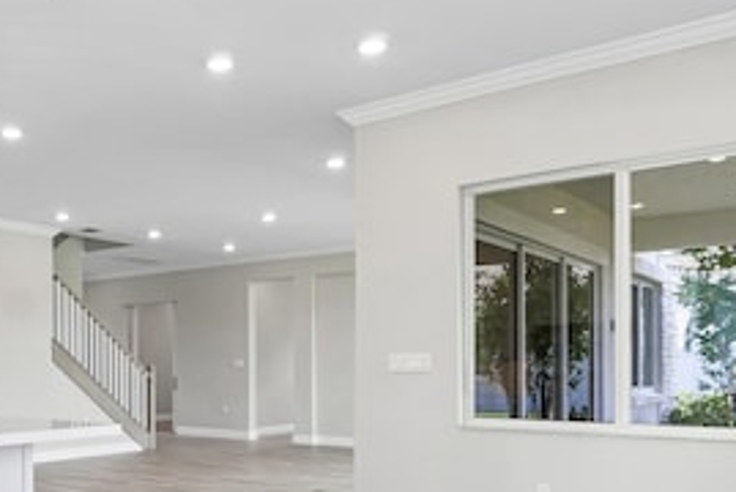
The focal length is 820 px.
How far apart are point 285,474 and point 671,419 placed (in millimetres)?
4958

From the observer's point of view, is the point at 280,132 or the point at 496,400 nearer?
the point at 496,400

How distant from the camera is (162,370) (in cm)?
1470

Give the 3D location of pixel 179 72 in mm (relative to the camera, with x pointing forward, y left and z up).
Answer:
(4823, 1115, 1006)

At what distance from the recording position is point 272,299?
13247 millimetres

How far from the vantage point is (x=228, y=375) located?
1267 cm

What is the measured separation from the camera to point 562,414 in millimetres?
5016

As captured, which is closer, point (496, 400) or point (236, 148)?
point (496, 400)

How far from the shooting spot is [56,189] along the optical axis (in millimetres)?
7591

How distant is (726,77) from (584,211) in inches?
36.3

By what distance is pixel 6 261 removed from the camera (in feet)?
29.7

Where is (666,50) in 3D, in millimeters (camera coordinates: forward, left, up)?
(4840, -1445, 954)

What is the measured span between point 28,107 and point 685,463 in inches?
172

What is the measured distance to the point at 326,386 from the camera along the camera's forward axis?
39.3 feet

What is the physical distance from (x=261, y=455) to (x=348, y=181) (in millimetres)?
4312

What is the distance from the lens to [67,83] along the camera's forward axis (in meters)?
4.83

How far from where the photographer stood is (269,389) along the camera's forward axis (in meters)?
13.0

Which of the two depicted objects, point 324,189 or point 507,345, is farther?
point 324,189

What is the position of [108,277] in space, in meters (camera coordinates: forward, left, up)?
(13.95, 4.59, -0.52)

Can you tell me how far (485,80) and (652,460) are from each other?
233cm

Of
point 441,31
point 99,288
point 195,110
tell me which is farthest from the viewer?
point 99,288

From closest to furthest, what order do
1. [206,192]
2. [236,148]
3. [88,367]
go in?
[236,148] → [206,192] → [88,367]

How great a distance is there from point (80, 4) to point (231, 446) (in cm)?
854
